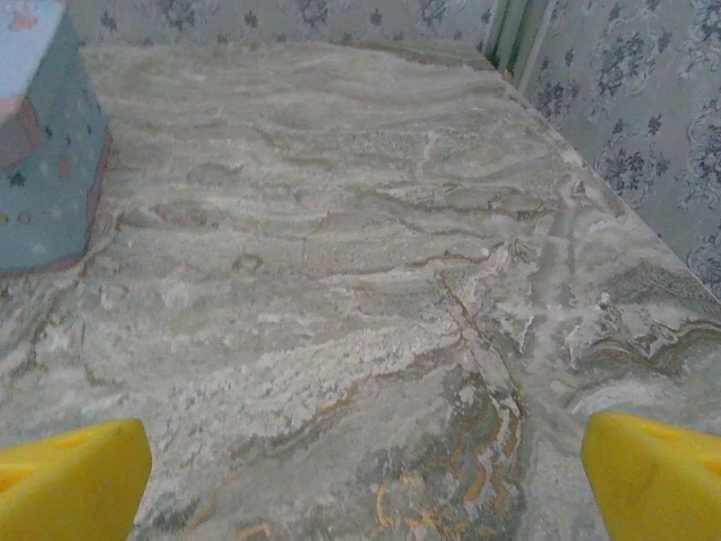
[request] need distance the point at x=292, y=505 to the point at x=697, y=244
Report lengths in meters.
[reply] 0.311
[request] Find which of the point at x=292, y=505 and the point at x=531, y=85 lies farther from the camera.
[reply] point at x=531, y=85
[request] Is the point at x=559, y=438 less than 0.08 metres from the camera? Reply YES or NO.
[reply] NO
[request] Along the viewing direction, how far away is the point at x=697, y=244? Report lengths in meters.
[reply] 0.299
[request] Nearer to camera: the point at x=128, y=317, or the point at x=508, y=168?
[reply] point at x=128, y=317
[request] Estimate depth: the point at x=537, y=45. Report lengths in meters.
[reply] 0.429
